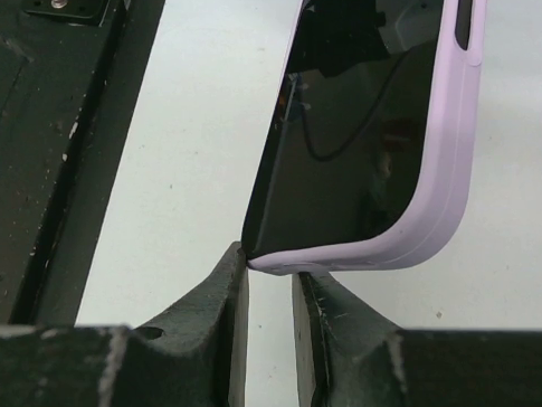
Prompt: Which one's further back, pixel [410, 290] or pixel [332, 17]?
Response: pixel [410, 290]

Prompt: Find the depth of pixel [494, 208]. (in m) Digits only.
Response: 0.336

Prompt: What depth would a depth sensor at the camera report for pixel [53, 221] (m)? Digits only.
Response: 0.320

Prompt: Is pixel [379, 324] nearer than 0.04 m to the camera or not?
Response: no

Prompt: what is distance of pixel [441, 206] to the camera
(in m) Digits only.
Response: 0.082

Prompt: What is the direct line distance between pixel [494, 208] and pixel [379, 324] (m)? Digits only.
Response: 0.299

